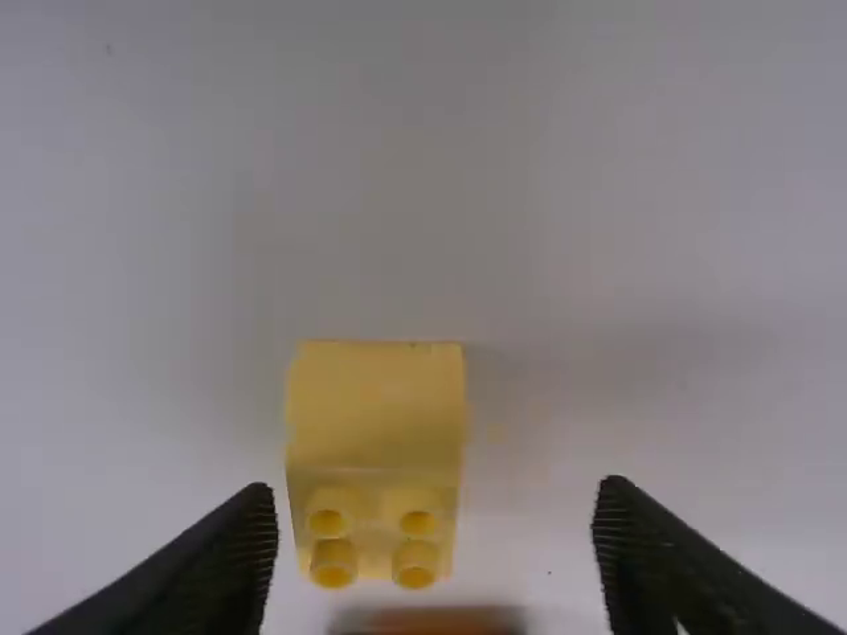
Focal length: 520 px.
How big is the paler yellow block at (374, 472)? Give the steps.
Real size ≈ 4.7 cm
Edge pixels: (373, 576), (377, 342)
Size in pixels = √((377 − 373)² + (576 − 342)²) = 234 px
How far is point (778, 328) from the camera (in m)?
0.105
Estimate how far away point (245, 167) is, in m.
0.084
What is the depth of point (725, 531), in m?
0.138
